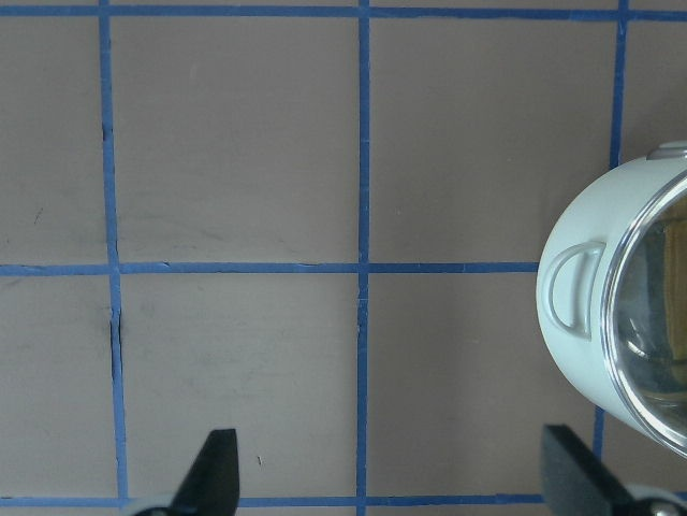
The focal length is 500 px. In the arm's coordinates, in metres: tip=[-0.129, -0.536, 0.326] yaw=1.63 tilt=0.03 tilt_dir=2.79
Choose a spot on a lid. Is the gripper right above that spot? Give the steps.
Lid: at (645, 289)
Where the gripper would land: (356, 291)
Gap right in the image ≈ 0.266 m
Gap up in the image ≈ 0.002 m
Image right, in the arm's axes = (cos(yaw), sin(yaw)) = (cos(1.63), sin(1.63)) = (-0.059, 0.998)
Image up, in the arm's axes = (-sin(yaw), cos(yaw)) = (-0.998, -0.059)
Move = gap right × image right + gap up × image up = 0.266 × (-0.059, 0.998) + 0.002 × (-0.998, -0.059) = (-0.018, 0.265) m
New position = tip + move = (-0.129, -0.536) + (-0.018, 0.265) = (-0.147, -0.271) m
Distance to move = √((-0.018)² + 0.265²) = 0.266 m
Lined up (within 0.02 m)? 0.266 ≥ 0.02, so no
